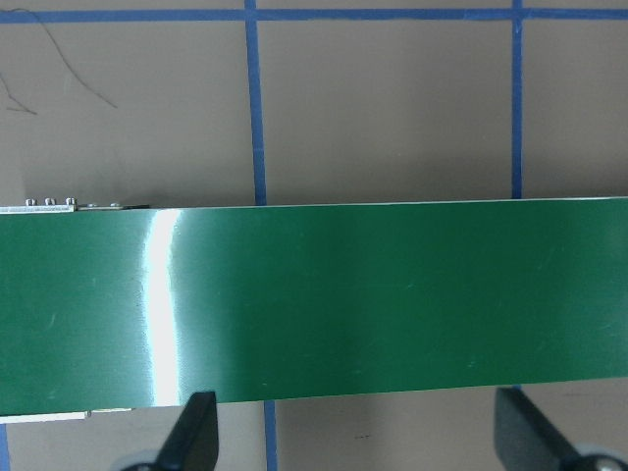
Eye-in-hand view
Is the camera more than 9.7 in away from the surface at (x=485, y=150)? Yes
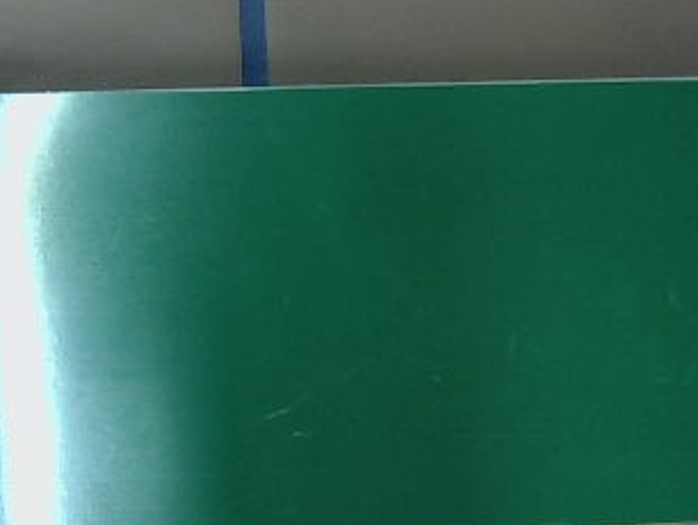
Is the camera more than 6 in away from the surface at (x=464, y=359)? Yes
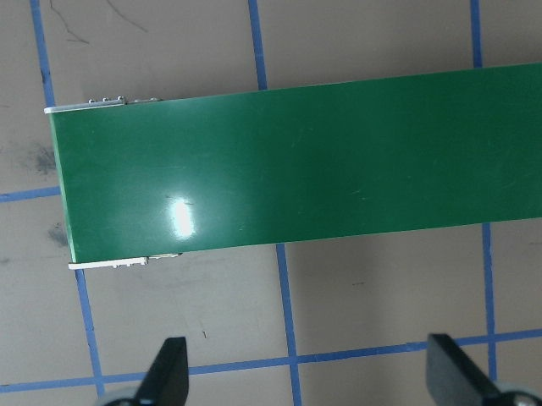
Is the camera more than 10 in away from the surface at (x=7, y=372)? Yes
